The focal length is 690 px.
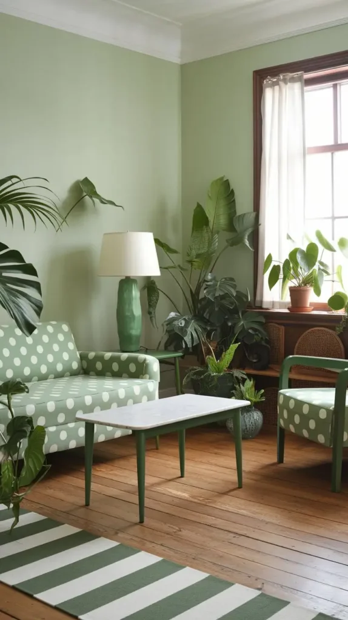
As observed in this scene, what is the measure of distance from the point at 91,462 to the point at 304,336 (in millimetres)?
2141

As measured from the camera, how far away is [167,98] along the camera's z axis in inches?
223

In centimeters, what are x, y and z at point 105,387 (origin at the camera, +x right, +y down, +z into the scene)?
(-40, 46, 405)

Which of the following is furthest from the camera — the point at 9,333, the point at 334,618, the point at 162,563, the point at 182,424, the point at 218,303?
the point at 218,303

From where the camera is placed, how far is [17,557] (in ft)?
8.86

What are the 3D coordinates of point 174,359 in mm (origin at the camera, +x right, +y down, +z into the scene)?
(2, 362, 5078)

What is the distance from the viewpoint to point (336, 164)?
5035 millimetres

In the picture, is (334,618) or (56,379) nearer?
(334,618)

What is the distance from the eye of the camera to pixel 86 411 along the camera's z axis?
3.85 meters

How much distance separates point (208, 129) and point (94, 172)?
111 cm

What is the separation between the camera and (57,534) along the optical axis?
9.61 ft

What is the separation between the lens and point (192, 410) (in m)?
3.32

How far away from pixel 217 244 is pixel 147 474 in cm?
225

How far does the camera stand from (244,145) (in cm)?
536

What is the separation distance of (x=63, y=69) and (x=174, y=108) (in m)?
1.22

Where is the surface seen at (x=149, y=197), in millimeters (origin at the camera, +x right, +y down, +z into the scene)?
(-196, -903, 5531)

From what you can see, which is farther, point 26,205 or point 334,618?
point 26,205

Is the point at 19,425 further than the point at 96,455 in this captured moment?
No

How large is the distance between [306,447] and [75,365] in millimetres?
1609

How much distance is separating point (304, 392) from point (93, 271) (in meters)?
1.91

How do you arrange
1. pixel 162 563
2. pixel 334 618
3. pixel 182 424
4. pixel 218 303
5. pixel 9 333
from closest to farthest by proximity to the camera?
1. pixel 334 618
2. pixel 162 563
3. pixel 182 424
4. pixel 9 333
5. pixel 218 303

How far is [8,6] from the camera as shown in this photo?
439cm

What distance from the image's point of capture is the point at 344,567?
261cm
